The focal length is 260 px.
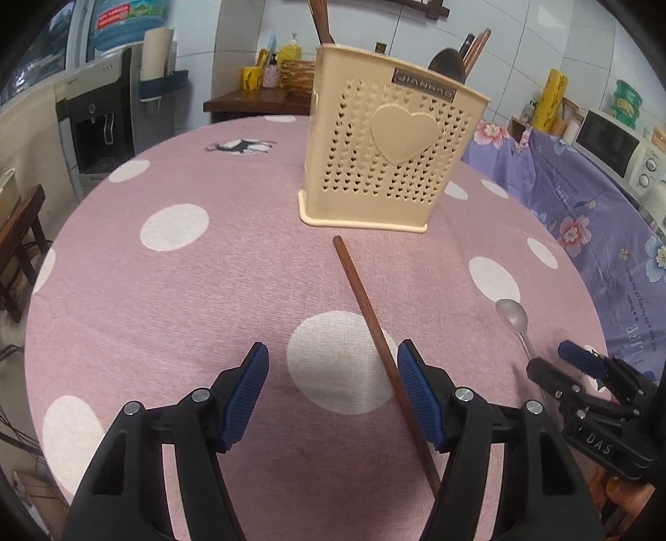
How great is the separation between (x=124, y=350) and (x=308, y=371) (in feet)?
0.397

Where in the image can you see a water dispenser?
(99, 121)

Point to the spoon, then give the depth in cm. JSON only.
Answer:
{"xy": [514, 320], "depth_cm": 19.6}

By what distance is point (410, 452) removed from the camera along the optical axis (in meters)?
0.114

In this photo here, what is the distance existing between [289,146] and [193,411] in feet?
1.261

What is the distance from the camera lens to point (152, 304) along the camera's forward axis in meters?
0.144

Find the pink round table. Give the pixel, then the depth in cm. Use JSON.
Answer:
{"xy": [187, 291], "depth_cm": 15.8}

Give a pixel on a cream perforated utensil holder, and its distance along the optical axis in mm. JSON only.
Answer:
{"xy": [386, 153], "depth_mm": 181}

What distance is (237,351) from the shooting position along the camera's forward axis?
13.9cm

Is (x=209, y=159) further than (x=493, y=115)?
No

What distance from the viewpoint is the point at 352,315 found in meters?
0.171

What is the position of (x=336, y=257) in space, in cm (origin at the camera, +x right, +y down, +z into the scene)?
(0.2, -1.7, 20.5)

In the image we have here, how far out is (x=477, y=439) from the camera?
53mm

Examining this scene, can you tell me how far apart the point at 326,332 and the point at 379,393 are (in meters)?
0.051

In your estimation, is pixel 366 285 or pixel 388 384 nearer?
pixel 388 384

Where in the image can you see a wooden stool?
[21,232]

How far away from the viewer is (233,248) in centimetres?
19.2

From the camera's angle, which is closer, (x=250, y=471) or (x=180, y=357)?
(x=250, y=471)

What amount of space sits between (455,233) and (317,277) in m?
0.182

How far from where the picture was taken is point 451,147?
0.588ft

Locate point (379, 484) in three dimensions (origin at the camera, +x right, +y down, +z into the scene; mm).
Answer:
(24, 107, 100)

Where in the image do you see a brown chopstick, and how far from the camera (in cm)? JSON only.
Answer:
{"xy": [374, 328], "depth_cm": 16.1}

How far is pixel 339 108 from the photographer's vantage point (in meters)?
0.149
